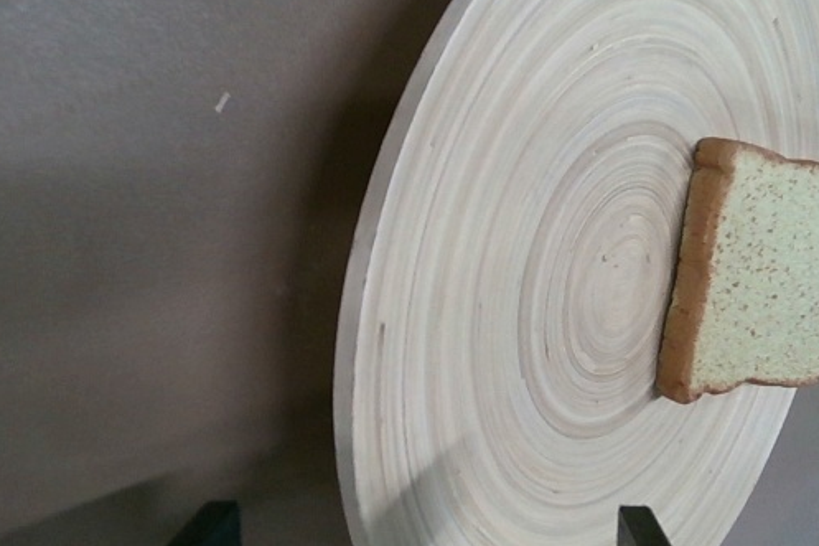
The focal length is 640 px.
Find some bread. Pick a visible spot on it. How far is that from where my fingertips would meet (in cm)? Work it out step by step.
Where the fingertips would meet: at (431, 517), depth ≈ 16.4 cm
Bread: at (786, 251), depth ≈ 29.1 cm
Forward = object depth - fingertip depth = 29.1 - 16.4 = 12.7 cm
Right of the fingertips ≈ 15.5 cm
Down from the fingertips ≈ -7.4 cm
Straight-line distance = √(forward² + right² + down²) = √(12.7² + 15.5² + (-7.4)²) = 21.4 cm
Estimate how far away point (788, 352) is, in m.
0.308
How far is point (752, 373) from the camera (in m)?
0.300
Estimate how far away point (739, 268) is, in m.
0.280
